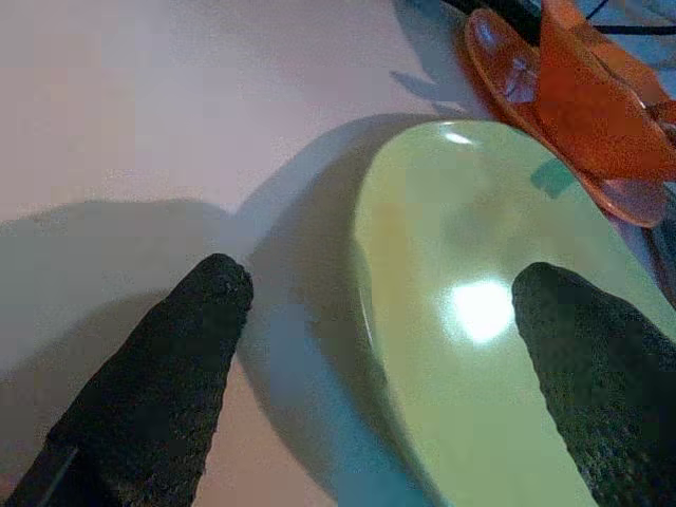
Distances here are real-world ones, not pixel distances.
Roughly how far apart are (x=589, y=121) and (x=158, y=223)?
10.78 inches

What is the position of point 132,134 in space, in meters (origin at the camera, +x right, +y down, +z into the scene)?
(-0.062, -0.036, 0.126)

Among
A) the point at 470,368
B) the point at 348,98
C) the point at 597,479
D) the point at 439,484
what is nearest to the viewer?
the point at 597,479

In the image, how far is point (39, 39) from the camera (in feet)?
0.41

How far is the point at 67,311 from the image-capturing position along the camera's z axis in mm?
93

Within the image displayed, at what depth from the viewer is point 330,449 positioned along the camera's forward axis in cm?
10.7

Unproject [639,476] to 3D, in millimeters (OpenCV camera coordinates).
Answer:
(44, 32, 62)

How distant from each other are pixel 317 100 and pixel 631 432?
161 mm

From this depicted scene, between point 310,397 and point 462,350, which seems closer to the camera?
point 310,397

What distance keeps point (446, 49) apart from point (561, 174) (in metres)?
0.12

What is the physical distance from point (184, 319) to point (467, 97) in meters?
0.26

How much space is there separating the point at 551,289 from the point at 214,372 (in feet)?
0.23

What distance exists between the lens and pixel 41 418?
0.08 metres

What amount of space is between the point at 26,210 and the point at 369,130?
136mm

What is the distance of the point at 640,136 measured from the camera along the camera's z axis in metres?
0.25

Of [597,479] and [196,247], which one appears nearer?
[597,479]

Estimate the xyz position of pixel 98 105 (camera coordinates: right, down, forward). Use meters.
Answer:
(-0.071, -0.044, 0.125)

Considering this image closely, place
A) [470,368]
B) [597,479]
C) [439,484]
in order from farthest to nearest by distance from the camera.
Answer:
[470,368], [439,484], [597,479]

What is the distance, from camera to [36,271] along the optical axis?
9.4 cm

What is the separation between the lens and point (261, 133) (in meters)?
0.15

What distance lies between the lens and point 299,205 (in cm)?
14.5

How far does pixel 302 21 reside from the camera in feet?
0.70

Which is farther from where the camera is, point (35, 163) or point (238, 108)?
point (238, 108)
